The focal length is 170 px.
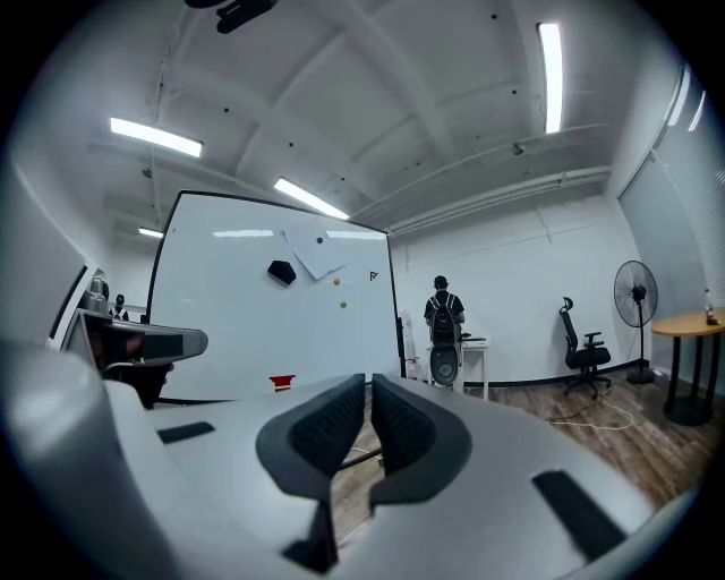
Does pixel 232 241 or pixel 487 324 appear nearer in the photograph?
pixel 232 241

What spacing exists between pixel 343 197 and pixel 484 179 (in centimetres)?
275.9

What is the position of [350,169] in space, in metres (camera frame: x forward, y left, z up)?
(2.750, 0.261, 2.172)

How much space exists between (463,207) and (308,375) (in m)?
2.950

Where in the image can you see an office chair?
(583, 351)

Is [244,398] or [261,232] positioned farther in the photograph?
[261,232]

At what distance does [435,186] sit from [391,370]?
333.1 cm

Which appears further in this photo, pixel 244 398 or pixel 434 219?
pixel 434 219

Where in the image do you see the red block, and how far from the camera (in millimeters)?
(281, 383), 623 millimeters

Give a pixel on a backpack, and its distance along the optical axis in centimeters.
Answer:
(443, 322), 190.3 centimeters

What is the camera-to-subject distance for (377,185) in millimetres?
3170

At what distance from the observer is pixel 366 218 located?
3.661m

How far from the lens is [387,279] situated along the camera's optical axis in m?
1.060

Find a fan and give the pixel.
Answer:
(634, 283)

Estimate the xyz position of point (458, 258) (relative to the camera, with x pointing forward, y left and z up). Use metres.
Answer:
(2.780, -1.642, 0.523)

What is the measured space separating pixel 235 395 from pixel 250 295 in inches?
16.35

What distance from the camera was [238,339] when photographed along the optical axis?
0.573 metres

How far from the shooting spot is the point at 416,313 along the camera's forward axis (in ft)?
10.286

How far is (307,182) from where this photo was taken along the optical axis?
9.601 feet

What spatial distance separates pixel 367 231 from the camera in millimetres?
1059

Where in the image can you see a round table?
[692,330]

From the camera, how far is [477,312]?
2462 millimetres
